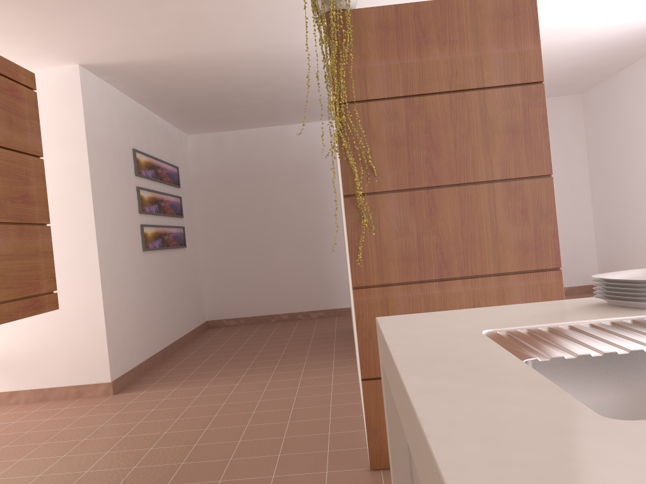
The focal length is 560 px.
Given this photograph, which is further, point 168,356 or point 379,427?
point 168,356

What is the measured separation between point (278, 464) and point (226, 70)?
3.28 meters

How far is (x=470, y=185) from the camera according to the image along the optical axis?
7.88 feet

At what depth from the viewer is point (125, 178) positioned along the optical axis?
4.89 m

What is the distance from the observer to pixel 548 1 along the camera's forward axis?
3.86m

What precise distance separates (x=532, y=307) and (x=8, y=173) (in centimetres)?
228

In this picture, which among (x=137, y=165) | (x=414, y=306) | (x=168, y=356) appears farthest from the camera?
(x=168, y=356)

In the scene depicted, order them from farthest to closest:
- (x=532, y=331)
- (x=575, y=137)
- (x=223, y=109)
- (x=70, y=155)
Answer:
(x=575, y=137) → (x=223, y=109) → (x=70, y=155) → (x=532, y=331)

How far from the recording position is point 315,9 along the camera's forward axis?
247 centimetres

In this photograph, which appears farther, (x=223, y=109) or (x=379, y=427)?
(x=223, y=109)

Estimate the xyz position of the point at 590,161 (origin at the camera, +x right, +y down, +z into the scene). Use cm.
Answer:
(332, -101, 694)

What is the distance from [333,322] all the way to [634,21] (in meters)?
4.21

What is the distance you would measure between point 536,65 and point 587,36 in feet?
9.33

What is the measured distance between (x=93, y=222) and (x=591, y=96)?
5819 mm

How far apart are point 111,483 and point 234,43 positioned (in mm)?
2979

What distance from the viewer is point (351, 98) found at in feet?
7.92

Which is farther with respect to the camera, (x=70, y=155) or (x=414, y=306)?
(x=70, y=155)

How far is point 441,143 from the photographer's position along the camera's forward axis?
2402 mm

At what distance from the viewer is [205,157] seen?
7182 mm

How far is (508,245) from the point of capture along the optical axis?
7.87 feet

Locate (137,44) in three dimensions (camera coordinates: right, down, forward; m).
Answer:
(-1.30, -1.38, 3.90)

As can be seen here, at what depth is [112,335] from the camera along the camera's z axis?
4.32m

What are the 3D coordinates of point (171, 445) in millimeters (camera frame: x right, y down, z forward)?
(-811, 1091, 2991)
